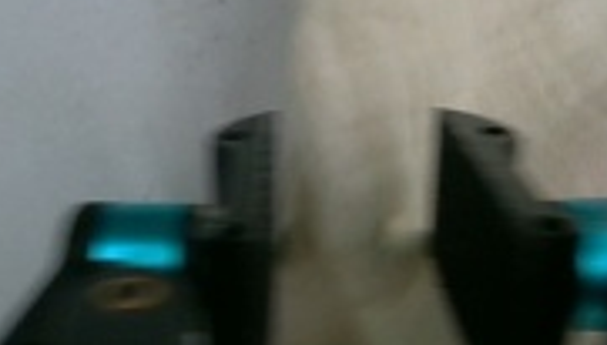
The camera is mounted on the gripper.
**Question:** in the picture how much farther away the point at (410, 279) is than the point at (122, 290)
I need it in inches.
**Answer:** 1.2

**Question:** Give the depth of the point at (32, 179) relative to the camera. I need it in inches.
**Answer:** 5.1

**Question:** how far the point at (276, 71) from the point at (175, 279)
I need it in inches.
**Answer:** 3.1

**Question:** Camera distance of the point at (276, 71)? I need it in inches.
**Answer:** 5.6

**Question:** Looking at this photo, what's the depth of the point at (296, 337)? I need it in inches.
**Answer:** 3.7

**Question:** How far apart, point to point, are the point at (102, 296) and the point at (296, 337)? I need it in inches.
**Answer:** 1.4

